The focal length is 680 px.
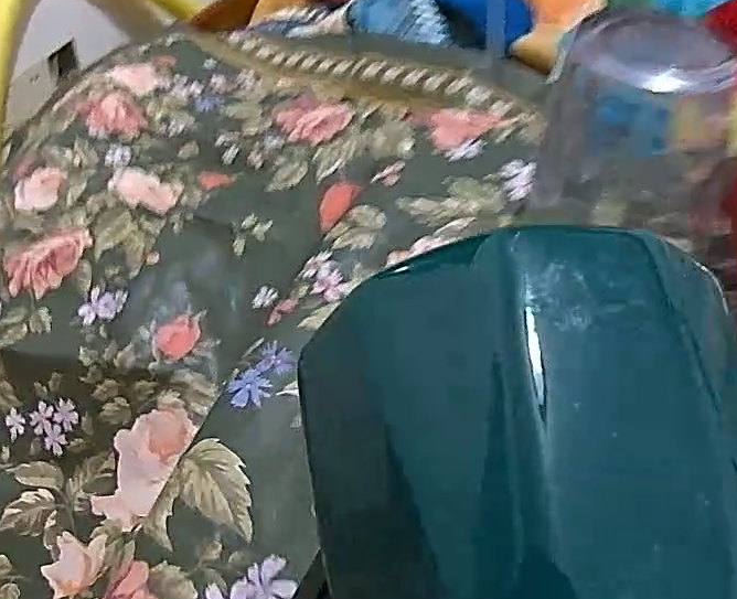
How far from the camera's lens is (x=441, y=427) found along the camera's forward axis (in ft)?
0.24

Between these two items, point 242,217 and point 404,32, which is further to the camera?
point 404,32

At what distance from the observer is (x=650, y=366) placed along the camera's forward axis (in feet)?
0.24

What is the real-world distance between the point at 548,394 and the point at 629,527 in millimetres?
17

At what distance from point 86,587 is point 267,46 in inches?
18.66

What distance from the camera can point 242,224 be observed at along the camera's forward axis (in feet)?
0.97

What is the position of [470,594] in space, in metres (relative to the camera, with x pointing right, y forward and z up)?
(0.010, 0.066, -0.031)

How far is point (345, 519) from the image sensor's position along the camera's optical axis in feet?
0.28

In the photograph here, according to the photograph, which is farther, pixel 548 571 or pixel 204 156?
pixel 204 156

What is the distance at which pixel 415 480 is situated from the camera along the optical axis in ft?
0.24

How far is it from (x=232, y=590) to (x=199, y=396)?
3.84 inches

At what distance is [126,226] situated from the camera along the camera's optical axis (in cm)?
32.1

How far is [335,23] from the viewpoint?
54.7cm

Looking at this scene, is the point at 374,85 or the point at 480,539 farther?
the point at 374,85

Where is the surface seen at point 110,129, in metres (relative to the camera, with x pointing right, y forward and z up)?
(-0.178, 0.424, 0.113)

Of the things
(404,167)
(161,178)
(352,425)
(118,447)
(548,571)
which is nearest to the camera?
(548,571)

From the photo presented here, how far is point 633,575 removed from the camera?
0.06 metres

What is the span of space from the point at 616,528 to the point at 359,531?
0.106 feet

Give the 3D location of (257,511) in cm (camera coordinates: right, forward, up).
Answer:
(-3.5, 19.1, -6.0)

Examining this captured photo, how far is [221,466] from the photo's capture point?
0.20 meters

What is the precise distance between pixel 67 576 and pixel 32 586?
0.068ft

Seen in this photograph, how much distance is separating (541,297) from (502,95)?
398 mm

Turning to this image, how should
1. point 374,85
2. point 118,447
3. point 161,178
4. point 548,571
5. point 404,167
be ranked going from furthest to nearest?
point 374,85 > point 161,178 > point 404,167 > point 118,447 > point 548,571
